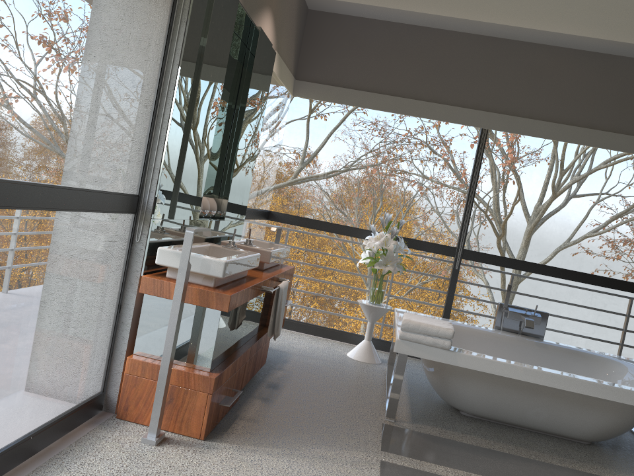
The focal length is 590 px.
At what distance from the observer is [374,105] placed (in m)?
5.40

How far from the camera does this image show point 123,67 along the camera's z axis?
17.6 feet

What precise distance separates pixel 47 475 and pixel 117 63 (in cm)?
421

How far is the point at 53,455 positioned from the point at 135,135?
363 centimetres

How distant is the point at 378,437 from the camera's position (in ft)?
10.8

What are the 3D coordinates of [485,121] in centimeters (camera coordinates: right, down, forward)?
(151, -104, 528)

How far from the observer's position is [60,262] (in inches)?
199

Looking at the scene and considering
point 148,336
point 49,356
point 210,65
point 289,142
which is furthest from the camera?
point 289,142

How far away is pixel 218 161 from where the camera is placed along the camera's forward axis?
157 inches

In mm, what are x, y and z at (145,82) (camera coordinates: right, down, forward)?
(-1635, -1483, 5555)

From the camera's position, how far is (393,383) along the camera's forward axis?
11.7ft

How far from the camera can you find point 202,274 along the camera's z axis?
2844 mm

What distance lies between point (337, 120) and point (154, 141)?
513 centimetres

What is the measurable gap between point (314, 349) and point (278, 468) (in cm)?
238

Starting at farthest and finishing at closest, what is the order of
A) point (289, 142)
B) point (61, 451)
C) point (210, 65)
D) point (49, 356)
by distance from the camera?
1. point (289, 142)
2. point (49, 356)
3. point (210, 65)
4. point (61, 451)

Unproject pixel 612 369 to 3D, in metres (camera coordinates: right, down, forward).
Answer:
(2.20, 0.98, 4.40)

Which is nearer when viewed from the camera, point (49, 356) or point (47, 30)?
point (47, 30)

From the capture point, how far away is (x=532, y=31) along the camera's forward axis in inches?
195

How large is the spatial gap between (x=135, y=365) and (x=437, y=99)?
3.71m

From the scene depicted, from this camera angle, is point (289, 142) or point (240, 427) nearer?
point (240, 427)

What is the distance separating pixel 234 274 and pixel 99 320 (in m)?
2.37

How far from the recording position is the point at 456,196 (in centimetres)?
2286

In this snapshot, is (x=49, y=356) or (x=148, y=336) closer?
(x=148, y=336)
